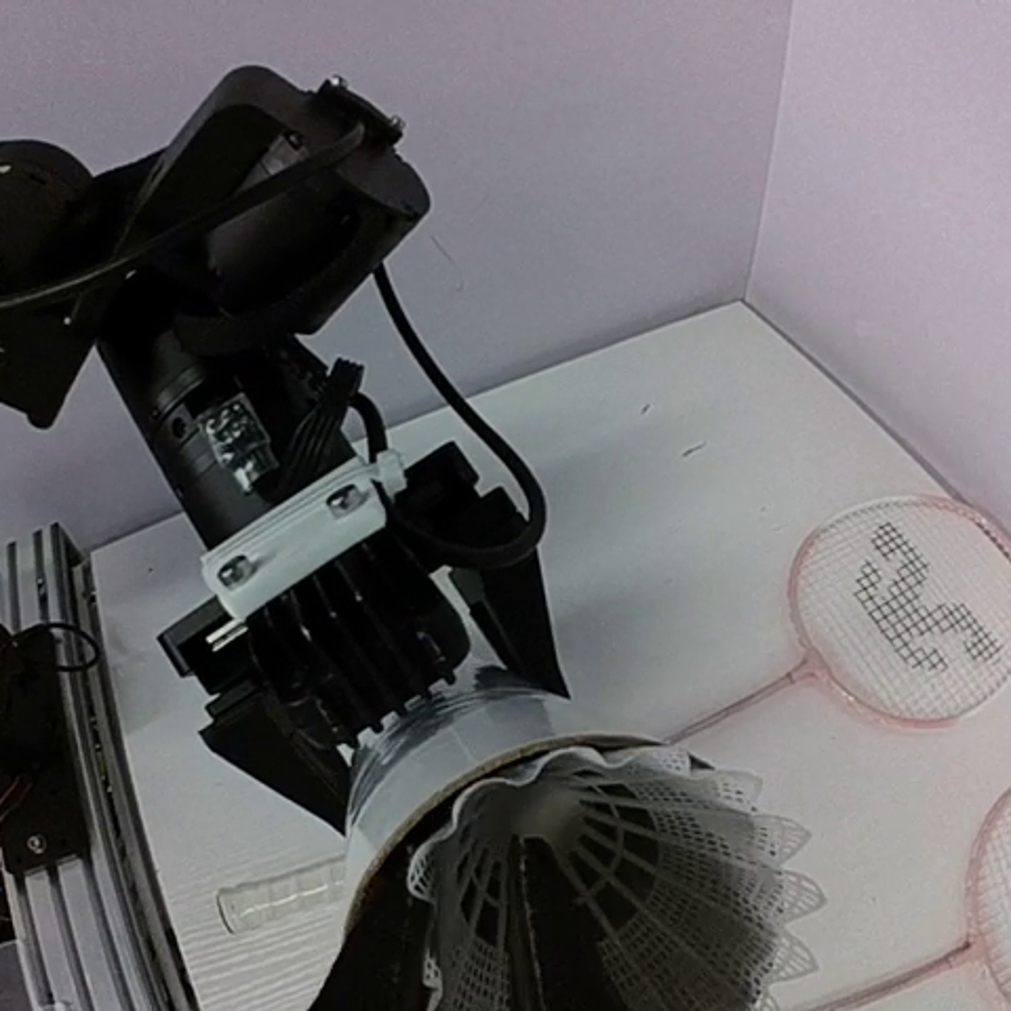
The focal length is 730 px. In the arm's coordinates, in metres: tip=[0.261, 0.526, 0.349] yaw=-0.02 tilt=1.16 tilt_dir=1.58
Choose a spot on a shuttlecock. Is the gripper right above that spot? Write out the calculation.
Shuttlecock: pixel (664, 879)
Where the gripper would land: (506, 978)
Offset right in the picture ~ 0.030 m
Offset up in the picture ~ -0.001 m
Picture right, in the arm's axes = (cos(yaw), sin(yaw)) = (cos(-0.02), sin(-0.02)) = (1.000, -0.020)
Picture up, in the arm's axes = (-sin(yaw), cos(yaw)) = (0.020, 1.000)
Move = offset right * picture right + offset up * picture up = 0.030 * (1.000, -0.020) + (-0.001) * (0.020, 1.000) = (0.030, -0.002) m
New position = tip + move = (0.261, 0.526) + (0.030, -0.002) = (0.291, 0.524) m
Distance to move = sqrt(0.030**2 + (-0.002)**2) = 0.030 m
Lined up (within 0.02 m)? 0.030 >= 0.02, so no
